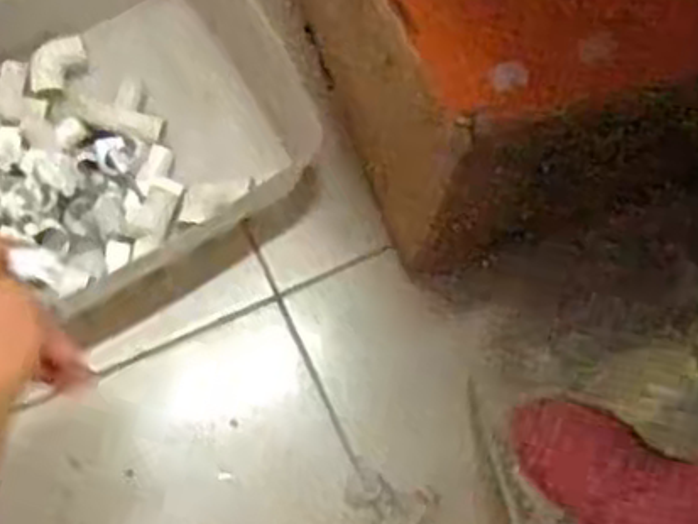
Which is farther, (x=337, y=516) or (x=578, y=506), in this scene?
(x=337, y=516)

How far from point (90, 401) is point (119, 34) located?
9.95 inches

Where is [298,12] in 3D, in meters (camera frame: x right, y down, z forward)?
(-0.034, -0.170, 0.805)

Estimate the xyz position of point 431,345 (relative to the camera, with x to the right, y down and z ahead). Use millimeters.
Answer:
(52, 53, 762)

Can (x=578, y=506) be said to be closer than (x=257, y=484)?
Yes

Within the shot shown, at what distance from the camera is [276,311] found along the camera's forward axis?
771 millimetres

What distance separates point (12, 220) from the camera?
29.11 inches

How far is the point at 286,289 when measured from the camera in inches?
30.54

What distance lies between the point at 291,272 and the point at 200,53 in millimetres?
169

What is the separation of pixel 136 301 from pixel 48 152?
114 mm

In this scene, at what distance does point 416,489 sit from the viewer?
740 millimetres

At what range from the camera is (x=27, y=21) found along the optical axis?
0.783 m

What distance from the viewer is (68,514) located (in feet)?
2.403

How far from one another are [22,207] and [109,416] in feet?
0.475

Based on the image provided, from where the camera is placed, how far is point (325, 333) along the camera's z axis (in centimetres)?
76.7

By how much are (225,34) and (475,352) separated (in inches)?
10.90

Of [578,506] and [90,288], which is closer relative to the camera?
[578,506]

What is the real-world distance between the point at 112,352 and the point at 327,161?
7.54 inches

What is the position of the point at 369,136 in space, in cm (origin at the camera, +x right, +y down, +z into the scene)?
(1.3, -8.3, 78.9)

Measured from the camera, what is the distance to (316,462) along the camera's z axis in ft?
2.448

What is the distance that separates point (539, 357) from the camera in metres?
0.739
